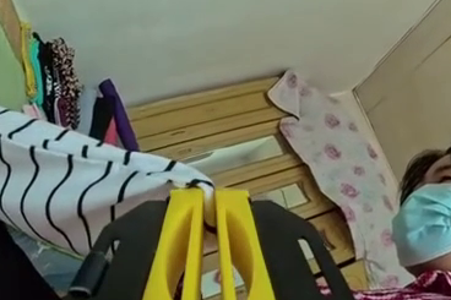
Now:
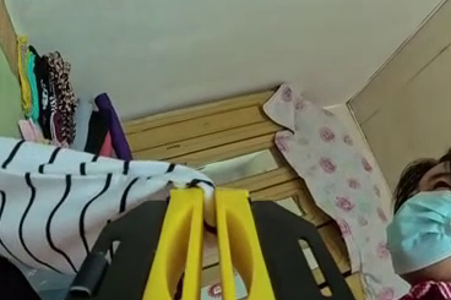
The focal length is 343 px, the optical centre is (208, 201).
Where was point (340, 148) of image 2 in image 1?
[345, 135]
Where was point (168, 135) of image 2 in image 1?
[173, 121]
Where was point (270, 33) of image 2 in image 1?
[274, 19]
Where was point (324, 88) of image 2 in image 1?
[329, 75]
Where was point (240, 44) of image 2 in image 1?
[245, 30]
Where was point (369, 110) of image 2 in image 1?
[375, 98]
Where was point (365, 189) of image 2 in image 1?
[371, 176]
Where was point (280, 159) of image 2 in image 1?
[284, 146]
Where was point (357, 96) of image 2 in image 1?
[363, 83]
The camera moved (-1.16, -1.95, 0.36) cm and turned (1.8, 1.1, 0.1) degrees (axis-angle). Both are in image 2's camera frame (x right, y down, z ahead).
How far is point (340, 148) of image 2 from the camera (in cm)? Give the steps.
Match in image 1: (345, 135)
Lens distortion: too large to triangulate
Depth: about 224.1 cm
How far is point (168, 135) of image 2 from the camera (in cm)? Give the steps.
Match in image 1: (173, 121)
Lens distortion: small
Corrected for the turn = (173, 121) rotated by (-1.8, -1.1, -0.1) degrees = (166, 132)
Parallax in y = 132 - 135 = -3 px, too small to triangulate
Depth: about 209.3 cm
